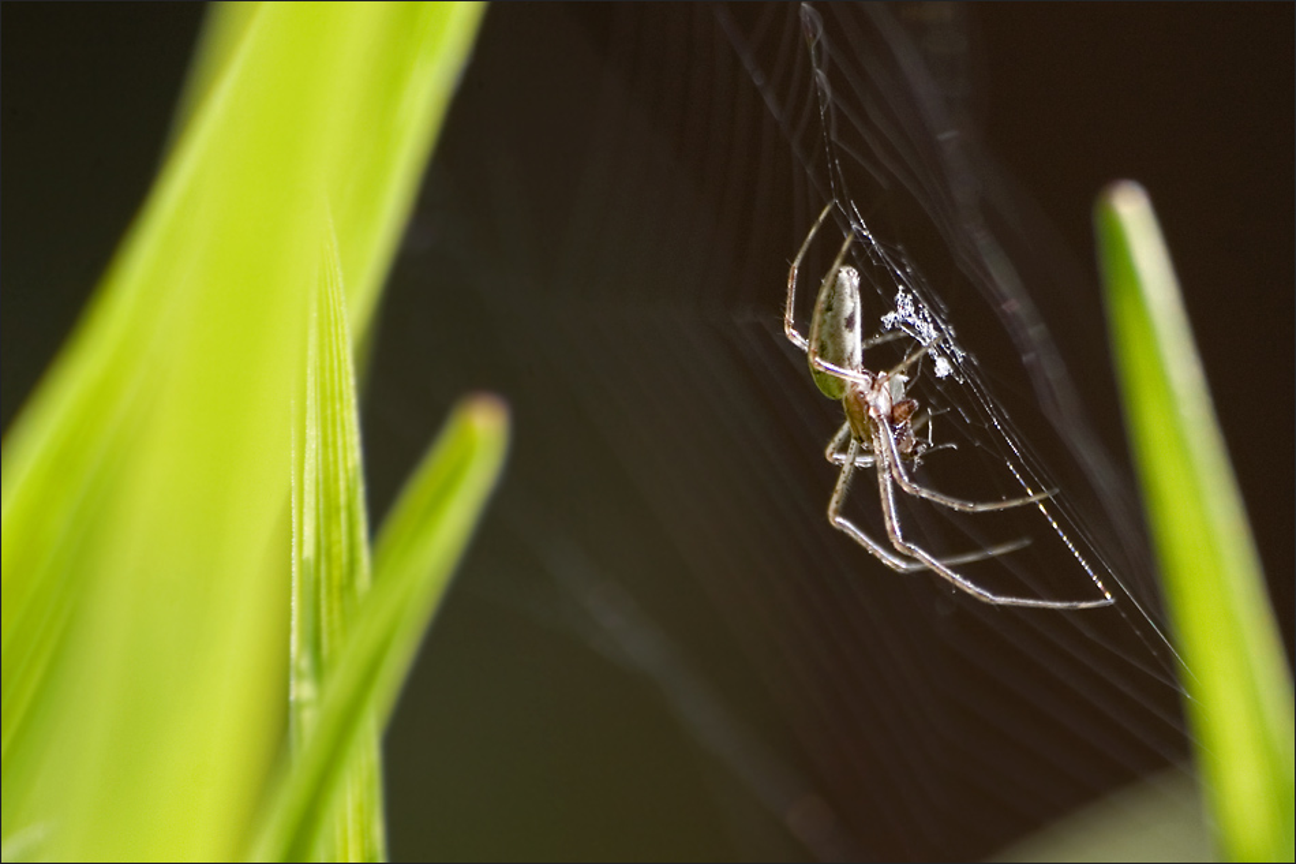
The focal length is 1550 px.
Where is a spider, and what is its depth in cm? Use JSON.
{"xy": [884, 429], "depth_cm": 7.7}
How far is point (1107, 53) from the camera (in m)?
0.086
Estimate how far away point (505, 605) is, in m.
0.104
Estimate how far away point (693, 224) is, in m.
0.078
